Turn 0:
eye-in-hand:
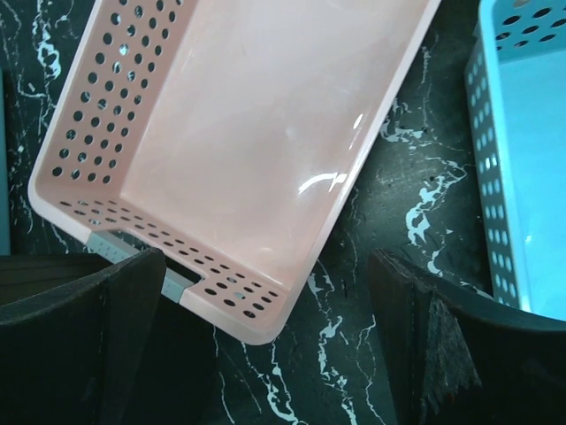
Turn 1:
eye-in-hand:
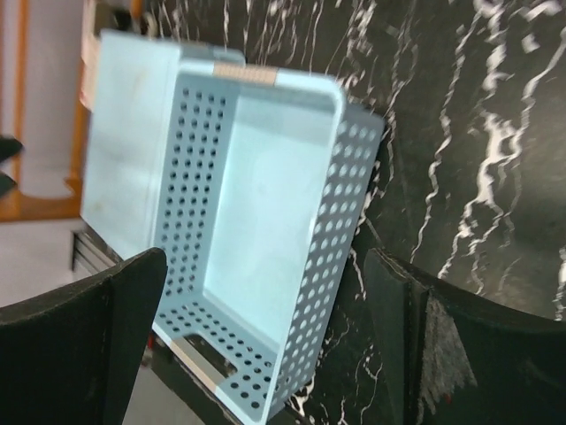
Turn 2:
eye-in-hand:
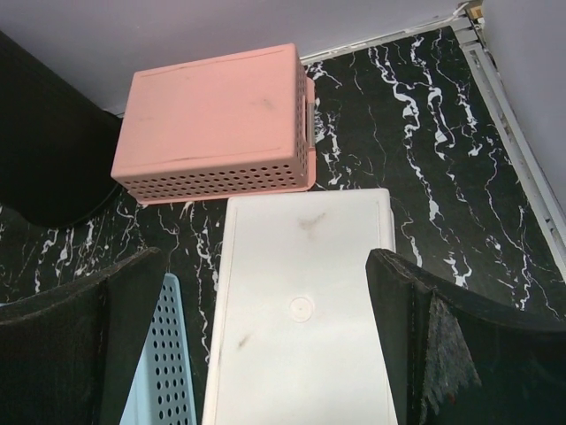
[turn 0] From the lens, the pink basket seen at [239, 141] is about 293mm away.
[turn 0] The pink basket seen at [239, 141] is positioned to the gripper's left.
